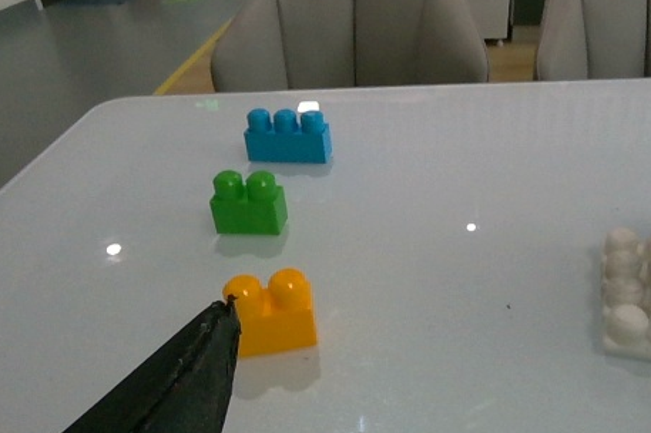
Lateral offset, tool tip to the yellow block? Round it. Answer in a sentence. To be in line with the yellow block, the fingertips should slide 10 centimeters left.
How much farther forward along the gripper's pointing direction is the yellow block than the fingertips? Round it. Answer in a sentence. The along-axis distance from the fingertips to the yellow block works out to 22 centimeters.
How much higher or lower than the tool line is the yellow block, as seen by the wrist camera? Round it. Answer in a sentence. The gripper's vertical error to the yellow block, expressed in its own frame, is 22 centimeters down.
